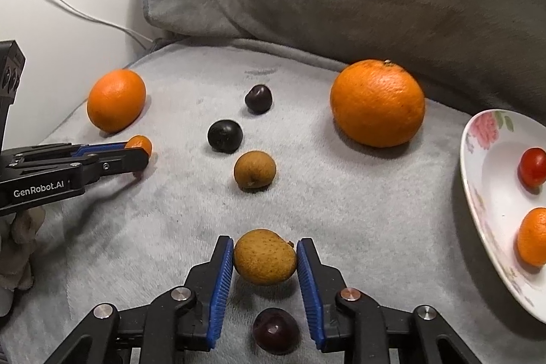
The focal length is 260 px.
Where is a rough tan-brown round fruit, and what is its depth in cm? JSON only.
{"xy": [265, 263], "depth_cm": 10.7}
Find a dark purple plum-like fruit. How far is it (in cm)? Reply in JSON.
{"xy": [275, 330], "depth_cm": 10.1}
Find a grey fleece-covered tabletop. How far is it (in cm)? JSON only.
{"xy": [366, 216], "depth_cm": 14.8}
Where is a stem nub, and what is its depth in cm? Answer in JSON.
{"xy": [388, 62], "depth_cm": 15.7}
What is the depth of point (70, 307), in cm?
13.1
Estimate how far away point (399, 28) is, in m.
0.176
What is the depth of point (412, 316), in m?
0.065
